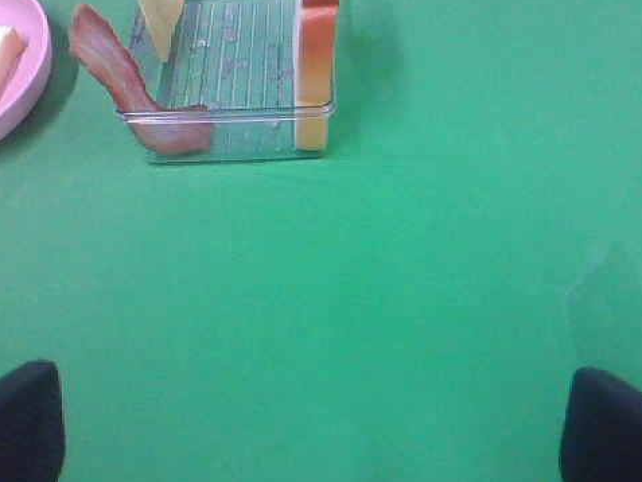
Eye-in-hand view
Is the spot at (154, 447) set back farther from the camera than the spot at (78, 73)? True or false? False
In terms of distance from the camera, by what margin does the spot at (28, 160) exceed the spot at (311, 326) in cm? About 8.0 centimeters.
Does the spot at (224, 273) sit beyond the 50 centimeters mark from the camera? True or false? False
From where this photo was taken, how far away is the spot at (59, 237) in cm? Somewhere near 39.9 centimeters.
What's the camera depth reading for the spot at (201, 139) in cm? About 41.0 centimeters.
